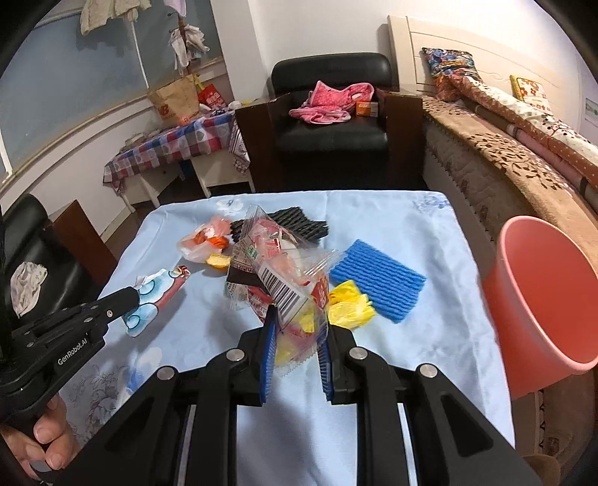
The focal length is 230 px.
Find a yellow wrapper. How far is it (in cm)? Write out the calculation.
Location: (349, 302)
Edges: (336, 285), (357, 327)
Apparent size = sqrt((357 - 336)^2 + (327 - 285)^2) = 47 px
Real size: about 3.8 cm
Distance from the camera = focal length * real size / apparent size = 230 * 3.8 / 47 = 18.6 cm
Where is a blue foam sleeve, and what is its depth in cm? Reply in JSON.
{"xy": [378, 277], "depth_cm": 21.1}
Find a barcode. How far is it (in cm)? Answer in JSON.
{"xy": [282, 294], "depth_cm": 10.0}
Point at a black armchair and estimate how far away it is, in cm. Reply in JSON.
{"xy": [333, 128], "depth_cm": 100.6}
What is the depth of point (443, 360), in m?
0.148
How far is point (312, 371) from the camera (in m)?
0.170
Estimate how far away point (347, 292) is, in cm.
18.7
